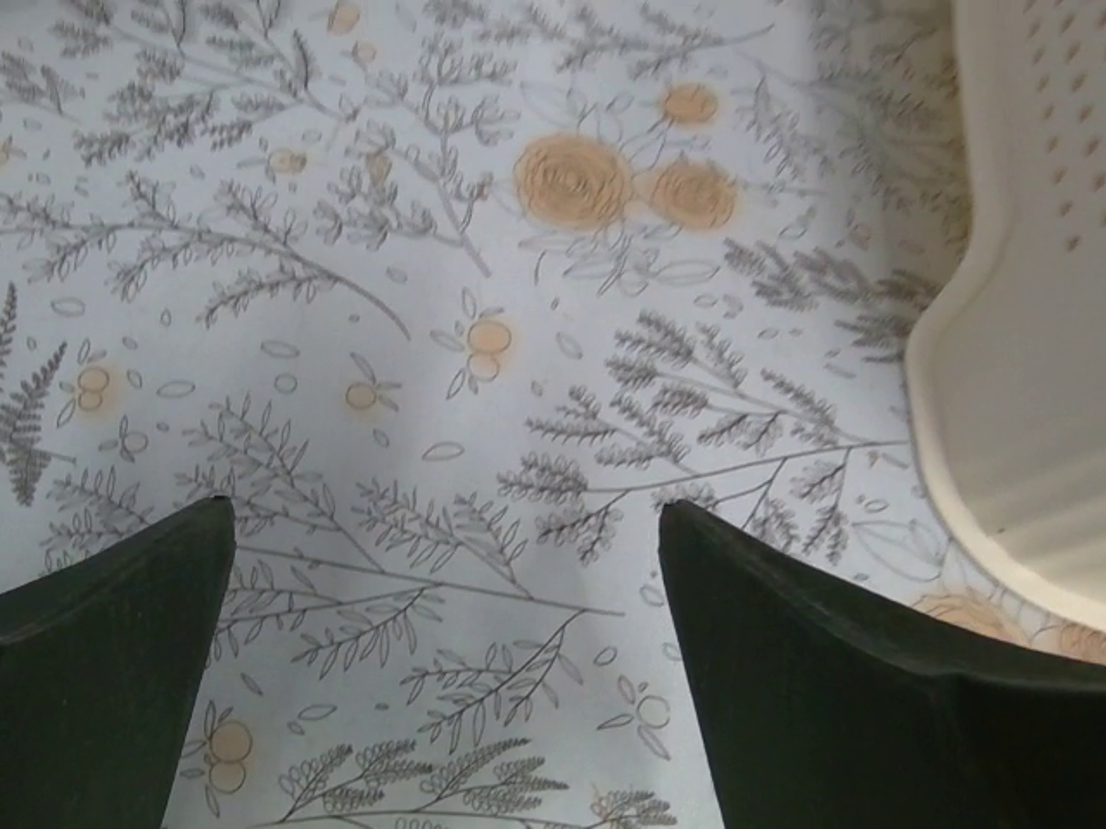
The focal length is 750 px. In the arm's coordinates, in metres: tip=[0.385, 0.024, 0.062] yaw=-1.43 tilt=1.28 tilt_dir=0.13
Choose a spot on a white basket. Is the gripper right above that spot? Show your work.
White basket: pixel (1049, 344)
Going straight down, the gripper lands at: (443, 572)
Offset right in the picture ≈ 0.146 m
Offset up in the picture ≈ 0.046 m
Picture right, in the arm's axes = (cos(yaw), sin(yaw)) = (cos(-1.43), sin(-1.43)) = (0.140, -0.990)
Picture up, in the arm's axes = (-sin(yaw), cos(yaw)) = (0.990, 0.140)
Move = offset right · picture right + offset up · picture up = 0.146 · (0.140, -0.990) + 0.046 · (0.990, 0.140) = (0.066, -0.138) m
Goal = tip + move = (0.385, 0.024) + (0.066, -0.138) = (0.451, -0.114) m
Distance to move = √(0.066² + (-0.138)²) = 0.153 m
Lined up (within 0.02 m)? 0.153 ≥ 0.02, so no
